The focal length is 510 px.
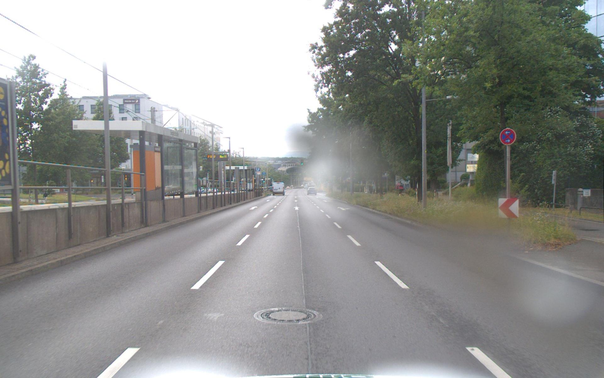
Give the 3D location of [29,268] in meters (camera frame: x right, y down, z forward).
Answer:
(-4.89, 1.39, 8.96)

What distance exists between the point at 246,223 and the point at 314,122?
3740 cm

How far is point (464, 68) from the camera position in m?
16.4

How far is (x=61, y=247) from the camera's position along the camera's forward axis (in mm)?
11154

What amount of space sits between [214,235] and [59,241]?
592 centimetres

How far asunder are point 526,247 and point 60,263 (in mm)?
10611

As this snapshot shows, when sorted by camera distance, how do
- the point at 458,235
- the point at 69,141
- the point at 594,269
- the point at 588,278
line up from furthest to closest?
1. the point at 69,141
2. the point at 458,235
3. the point at 594,269
4. the point at 588,278

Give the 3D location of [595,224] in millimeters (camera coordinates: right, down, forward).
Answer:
(10384, 1321, 18314)

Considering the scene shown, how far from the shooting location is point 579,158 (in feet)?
85.2

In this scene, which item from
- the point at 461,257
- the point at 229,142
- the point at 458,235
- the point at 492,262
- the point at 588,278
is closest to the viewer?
the point at 588,278

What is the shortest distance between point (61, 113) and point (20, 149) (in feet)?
158

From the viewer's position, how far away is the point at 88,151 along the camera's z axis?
59781 mm

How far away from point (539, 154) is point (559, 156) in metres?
0.94

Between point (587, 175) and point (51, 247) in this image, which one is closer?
point (51, 247)

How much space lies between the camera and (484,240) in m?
13.9

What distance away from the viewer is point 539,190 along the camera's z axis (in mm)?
26892

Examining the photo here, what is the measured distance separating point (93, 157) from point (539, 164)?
61312 mm

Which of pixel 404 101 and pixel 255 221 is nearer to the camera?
pixel 255 221

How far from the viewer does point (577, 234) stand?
604 inches

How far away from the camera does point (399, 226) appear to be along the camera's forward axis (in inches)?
789

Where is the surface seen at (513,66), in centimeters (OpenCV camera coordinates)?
(563, -311, 1387)

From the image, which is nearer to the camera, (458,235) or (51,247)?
(51,247)

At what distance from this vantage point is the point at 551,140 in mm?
26457
